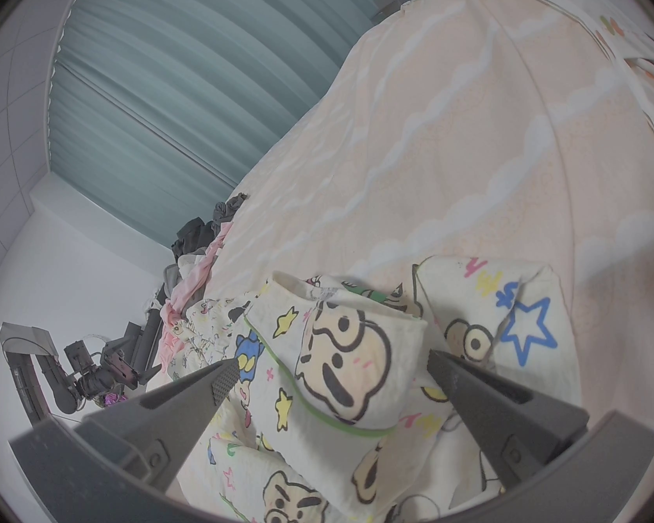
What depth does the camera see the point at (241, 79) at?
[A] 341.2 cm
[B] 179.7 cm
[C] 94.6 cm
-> [C]
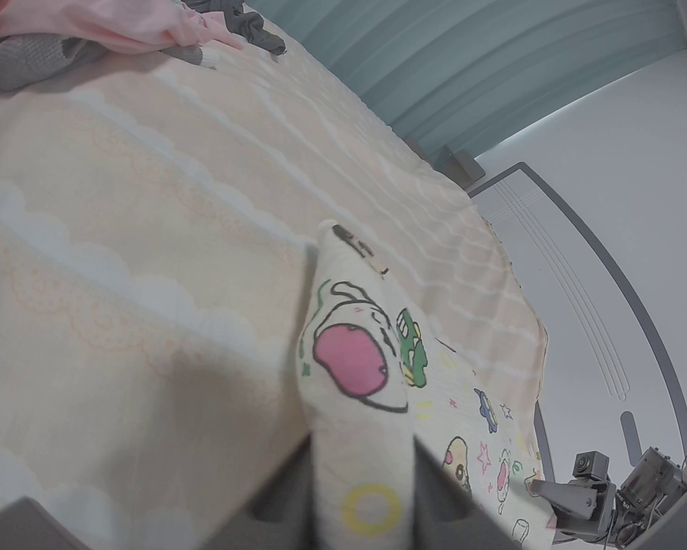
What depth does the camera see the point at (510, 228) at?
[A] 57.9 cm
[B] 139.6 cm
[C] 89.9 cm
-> [C]
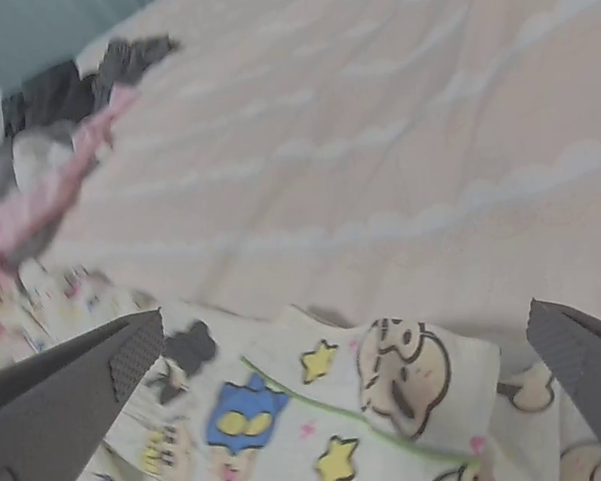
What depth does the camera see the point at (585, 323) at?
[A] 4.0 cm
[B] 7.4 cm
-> [B]
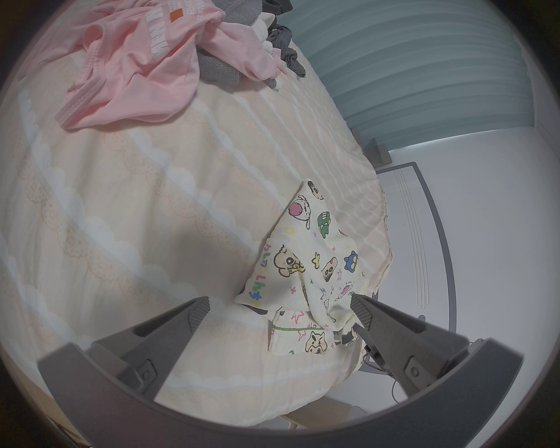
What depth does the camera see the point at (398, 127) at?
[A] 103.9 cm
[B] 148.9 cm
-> [A]
